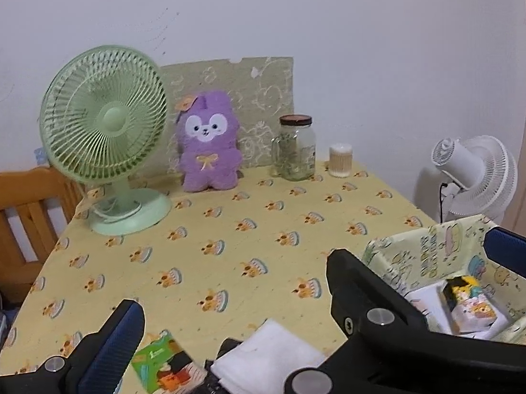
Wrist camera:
Q: Is the pixel column number of the green fan higher than that of the image's centre column?
A: no
Q: Assuming the purple plush and the small colourful pack at pixel x=470, y=306 were identical in real size, which would cover fewer pixels, the purple plush or the small colourful pack at pixel x=470, y=306?
A: the purple plush
Q: Once the picture is rotated 180 degrees, which would have the smaller top-origin y pixel value, the green fan or the small colourful pack at pixel x=470, y=306?
A: the small colourful pack
Q: For someone standing opposite the camera and facing it, is the purple plush to their left or right of the small colourful pack at pixel x=470, y=306?
A: right
Q: First claim: the purple plush is not nearer the camera than the small colourful pack at pixel x=470, y=306. Second claim: the small colourful pack at pixel x=470, y=306 is not nearer the camera than the purple plush. Which is mistaken, the first claim or the second claim?
A: the second claim
